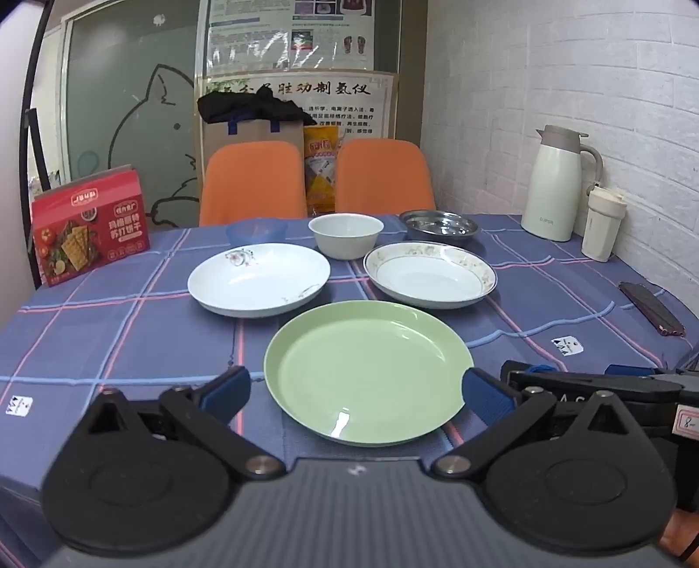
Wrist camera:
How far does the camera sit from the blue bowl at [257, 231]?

20.3 inches

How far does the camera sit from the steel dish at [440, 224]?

23.0 inches

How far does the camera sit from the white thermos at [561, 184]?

23.2 inches

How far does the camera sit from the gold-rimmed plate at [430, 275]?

18.1 inches

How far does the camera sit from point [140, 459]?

2.0 inches

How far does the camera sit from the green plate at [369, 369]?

11.4 inches

